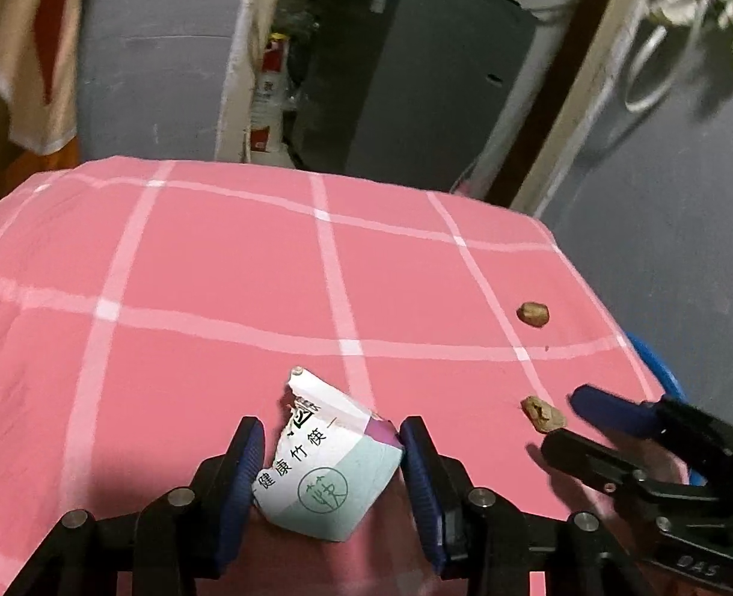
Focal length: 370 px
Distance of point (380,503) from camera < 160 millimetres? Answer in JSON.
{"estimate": true}

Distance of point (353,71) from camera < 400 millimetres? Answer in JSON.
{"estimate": false}

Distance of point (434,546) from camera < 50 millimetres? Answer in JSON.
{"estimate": false}

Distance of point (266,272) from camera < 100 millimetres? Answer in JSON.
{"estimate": false}

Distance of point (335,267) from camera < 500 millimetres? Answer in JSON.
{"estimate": true}

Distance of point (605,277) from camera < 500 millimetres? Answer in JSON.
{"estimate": false}

